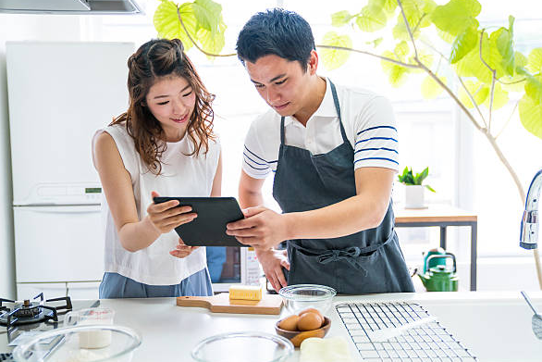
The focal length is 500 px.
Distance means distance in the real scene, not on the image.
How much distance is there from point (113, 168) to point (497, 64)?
5.73ft

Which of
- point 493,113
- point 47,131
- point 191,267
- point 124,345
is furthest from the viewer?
point 493,113

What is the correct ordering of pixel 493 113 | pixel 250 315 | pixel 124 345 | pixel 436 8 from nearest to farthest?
pixel 124 345 < pixel 250 315 < pixel 436 8 < pixel 493 113

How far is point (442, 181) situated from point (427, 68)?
3.92ft

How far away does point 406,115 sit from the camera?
3.64 m

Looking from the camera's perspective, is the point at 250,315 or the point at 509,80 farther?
the point at 509,80

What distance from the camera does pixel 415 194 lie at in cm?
300

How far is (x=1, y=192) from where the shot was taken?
8.81ft

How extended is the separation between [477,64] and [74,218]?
220cm

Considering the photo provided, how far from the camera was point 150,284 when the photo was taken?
55.9 inches

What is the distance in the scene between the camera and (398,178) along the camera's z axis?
319cm

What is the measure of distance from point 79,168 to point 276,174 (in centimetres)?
164

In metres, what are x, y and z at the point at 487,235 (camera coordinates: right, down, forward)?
(1.60, 0.40, 3.71)

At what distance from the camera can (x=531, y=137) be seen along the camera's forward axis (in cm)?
357

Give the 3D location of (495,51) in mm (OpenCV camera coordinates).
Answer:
(981, -566, 2214)

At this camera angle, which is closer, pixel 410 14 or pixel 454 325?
pixel 454 325

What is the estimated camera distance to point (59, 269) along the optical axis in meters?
2.77

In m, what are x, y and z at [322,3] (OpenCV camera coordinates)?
(0.36, -1.25, 3.55)

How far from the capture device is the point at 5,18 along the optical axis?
2.72m

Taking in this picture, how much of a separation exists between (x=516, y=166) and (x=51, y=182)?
3.08 m

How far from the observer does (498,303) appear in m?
1.27

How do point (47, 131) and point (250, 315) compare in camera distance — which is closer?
point (250, 315)

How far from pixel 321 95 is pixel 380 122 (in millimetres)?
204
